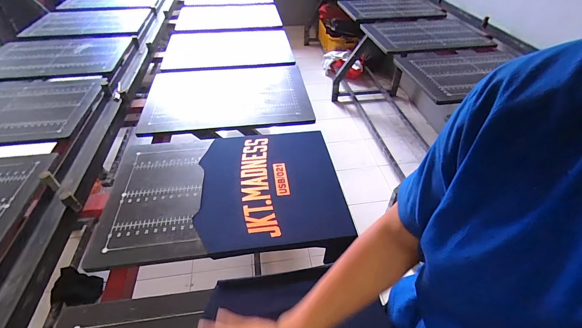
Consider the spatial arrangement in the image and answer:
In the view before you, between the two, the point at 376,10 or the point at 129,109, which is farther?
the point at 376,10

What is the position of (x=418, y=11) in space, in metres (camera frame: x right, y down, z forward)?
(0.887, -1.063, 2.044)

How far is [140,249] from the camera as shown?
0.649 metres

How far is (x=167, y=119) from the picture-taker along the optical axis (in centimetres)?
104.8

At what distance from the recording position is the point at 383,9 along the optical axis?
2.096 metres

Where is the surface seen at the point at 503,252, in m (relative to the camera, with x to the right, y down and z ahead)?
(0.188, 0.078, 0.259)

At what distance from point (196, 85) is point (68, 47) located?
0.865 metres

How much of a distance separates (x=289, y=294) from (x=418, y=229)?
31.7cm

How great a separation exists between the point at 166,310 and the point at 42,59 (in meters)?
1.550

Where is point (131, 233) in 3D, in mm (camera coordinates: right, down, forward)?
(-372, 162, 684)

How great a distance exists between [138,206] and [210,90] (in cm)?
78.4

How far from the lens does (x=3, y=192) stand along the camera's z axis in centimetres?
78.8

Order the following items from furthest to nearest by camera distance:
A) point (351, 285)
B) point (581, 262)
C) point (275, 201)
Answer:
point (275, 201)
point (351, 285)
point (581, 262)

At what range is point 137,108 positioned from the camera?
1.126 m

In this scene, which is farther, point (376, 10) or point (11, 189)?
point (376, 10)

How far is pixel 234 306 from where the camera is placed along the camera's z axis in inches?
21.73

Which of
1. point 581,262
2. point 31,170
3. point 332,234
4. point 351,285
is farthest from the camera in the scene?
point 31,170

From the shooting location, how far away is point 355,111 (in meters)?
2.703

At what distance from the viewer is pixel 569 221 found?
207 mm

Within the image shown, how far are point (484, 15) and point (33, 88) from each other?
7.744 feet

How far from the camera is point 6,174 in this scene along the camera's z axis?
0.830 m

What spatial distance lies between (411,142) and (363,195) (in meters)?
0.668

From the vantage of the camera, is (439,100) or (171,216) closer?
(171,216)
